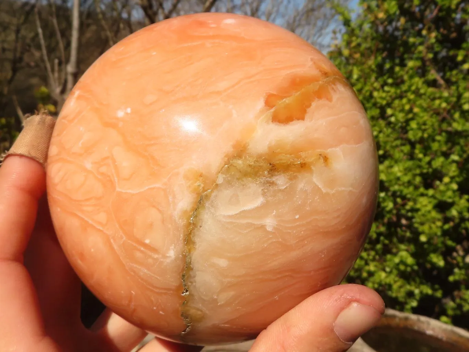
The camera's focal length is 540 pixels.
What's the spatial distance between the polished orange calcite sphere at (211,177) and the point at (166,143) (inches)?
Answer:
The distance is about 0.7 in.
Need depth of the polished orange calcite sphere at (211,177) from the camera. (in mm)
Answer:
Approximately 163 mm.
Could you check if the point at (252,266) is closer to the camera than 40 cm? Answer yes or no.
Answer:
yes
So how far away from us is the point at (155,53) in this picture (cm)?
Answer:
It's 17.8 cm away.
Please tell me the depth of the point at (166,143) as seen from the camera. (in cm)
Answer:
I'd say 16.6 cm.
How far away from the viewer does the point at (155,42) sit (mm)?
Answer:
Roughly 182 mm.
